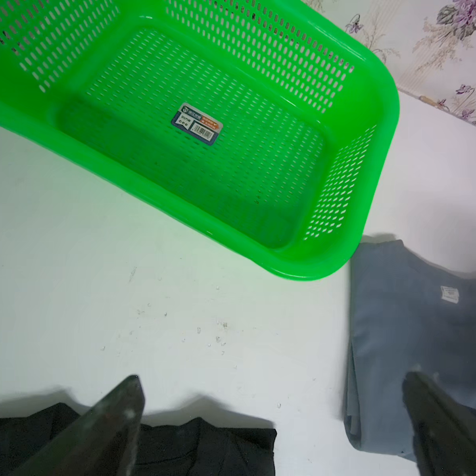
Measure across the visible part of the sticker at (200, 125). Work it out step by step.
Real size ~ 5.4 cm
Opposite edges: (177, 112), (217, 135)
Size in the image = sqrt((217 - 177)**2 + (135 - 112)**2) = 46 px
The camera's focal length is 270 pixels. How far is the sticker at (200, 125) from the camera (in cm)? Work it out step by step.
Distance = focal length * real size / size in the image = 270 * 5.4 / 46 = 31.7 cm
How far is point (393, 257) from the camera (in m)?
0.348
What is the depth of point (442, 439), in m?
0.077
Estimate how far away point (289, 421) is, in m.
0.283
